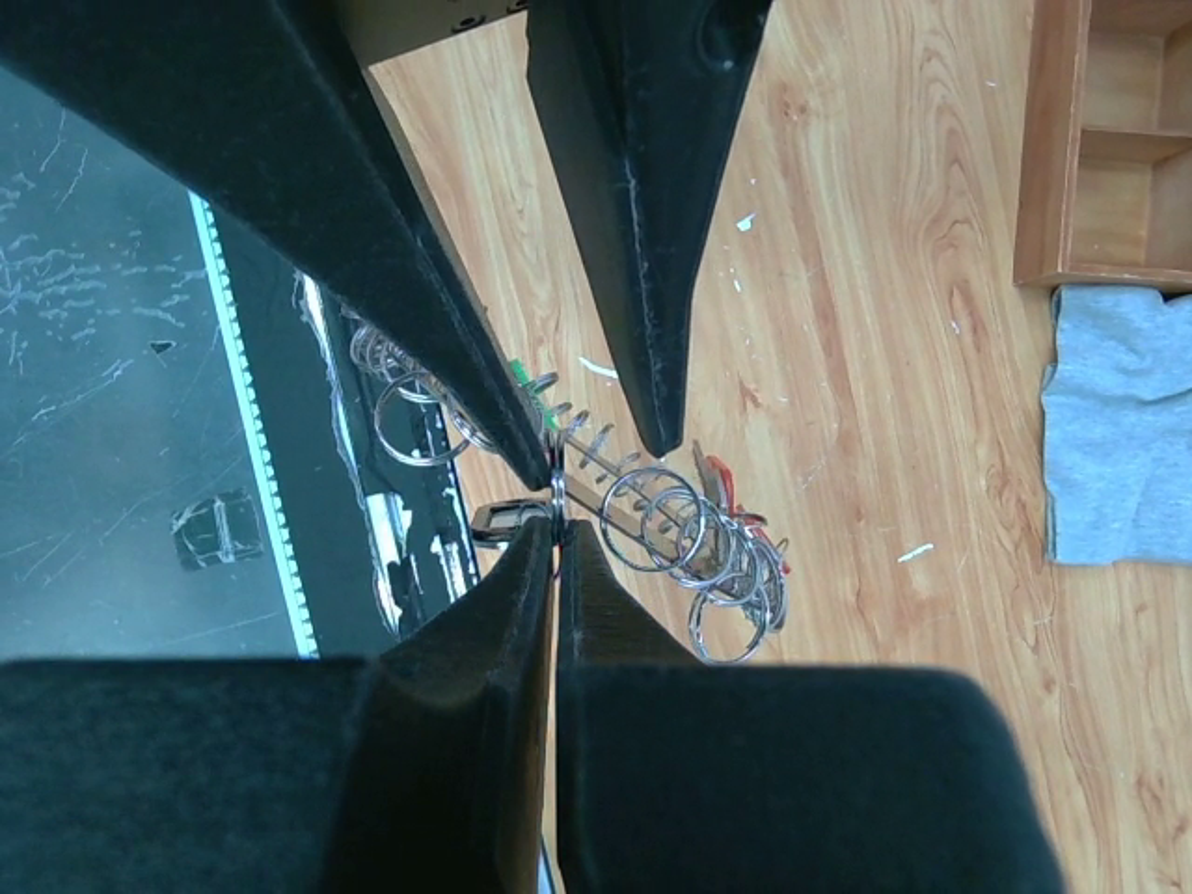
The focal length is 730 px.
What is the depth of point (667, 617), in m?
0.49
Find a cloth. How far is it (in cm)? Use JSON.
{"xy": [1120, 380], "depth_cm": 47.2}
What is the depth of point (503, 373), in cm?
10.5
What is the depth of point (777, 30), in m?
0.48
